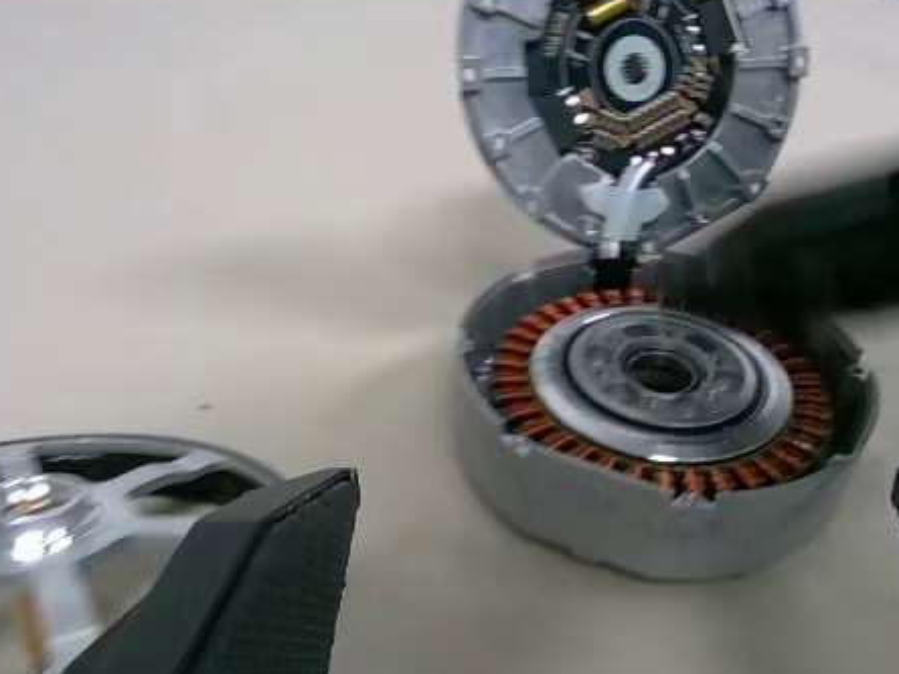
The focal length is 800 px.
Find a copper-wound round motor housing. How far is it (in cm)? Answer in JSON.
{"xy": [671, 515], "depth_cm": 15.2}
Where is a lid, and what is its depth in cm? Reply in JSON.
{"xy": [630, 71], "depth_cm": 20.4}
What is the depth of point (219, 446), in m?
0.18
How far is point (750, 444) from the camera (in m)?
0.17
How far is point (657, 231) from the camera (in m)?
0.21
